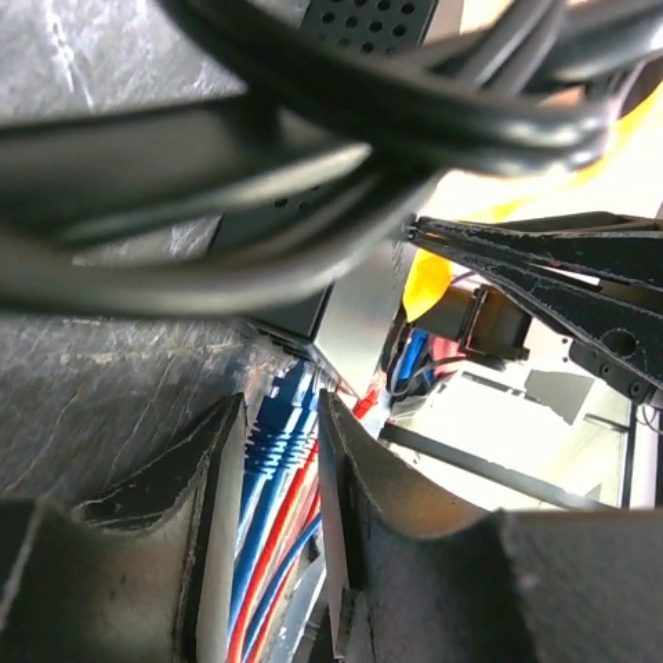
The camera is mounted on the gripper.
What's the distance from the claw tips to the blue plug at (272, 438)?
3.0 cm.
